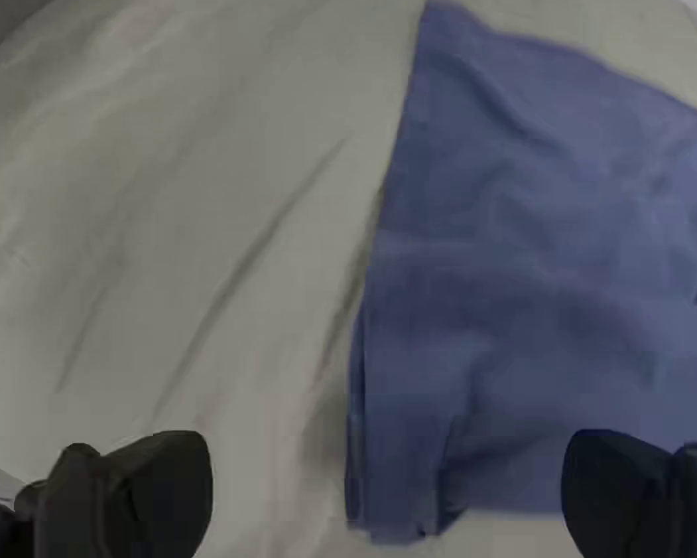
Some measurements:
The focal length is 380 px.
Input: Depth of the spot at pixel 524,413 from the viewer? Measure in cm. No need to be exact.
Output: The depth is 15 centimeters.
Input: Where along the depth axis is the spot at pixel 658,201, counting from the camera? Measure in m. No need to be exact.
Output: 0.20 meters from the camera.
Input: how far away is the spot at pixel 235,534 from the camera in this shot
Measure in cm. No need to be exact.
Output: About 13 centimeters.
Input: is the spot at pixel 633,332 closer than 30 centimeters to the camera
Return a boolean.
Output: True
